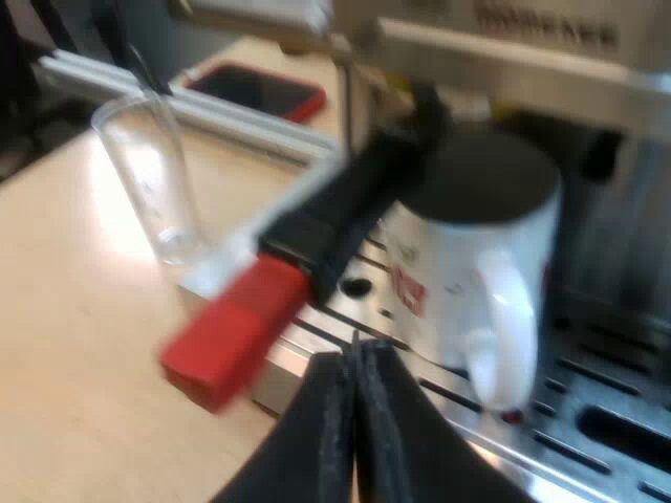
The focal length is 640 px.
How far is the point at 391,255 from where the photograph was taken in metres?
0.29

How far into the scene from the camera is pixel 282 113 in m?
0.62

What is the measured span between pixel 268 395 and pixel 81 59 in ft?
1.81

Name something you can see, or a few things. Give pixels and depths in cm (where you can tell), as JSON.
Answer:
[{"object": "red phone", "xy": [257, 91], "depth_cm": 65.7}, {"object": "mug", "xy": [472, 262], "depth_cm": 27.5}, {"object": "pale bench", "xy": [63, 314], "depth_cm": 45.9}, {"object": "clear glass", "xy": [157, 189]}]

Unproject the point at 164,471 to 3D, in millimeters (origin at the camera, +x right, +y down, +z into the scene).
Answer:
(-102, 117, 363)

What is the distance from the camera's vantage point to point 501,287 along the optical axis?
25.9cm

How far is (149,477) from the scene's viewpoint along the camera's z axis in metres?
0.36

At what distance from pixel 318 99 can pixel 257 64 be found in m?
0.13

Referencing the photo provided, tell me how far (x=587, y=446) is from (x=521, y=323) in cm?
8.7

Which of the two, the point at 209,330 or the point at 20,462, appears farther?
the point at 20,462

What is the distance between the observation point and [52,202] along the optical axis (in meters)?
0.56

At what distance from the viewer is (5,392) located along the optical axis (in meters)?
0.41

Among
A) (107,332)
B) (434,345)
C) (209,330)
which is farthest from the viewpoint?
(107,332)

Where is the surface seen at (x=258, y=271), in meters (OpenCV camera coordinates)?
(-0.026, 0.003, 0.196)

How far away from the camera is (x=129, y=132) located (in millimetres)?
449

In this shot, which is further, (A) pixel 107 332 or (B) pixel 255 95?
(B) pixel 255 95

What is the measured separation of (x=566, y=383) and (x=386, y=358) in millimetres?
248

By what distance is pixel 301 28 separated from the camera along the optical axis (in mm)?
212
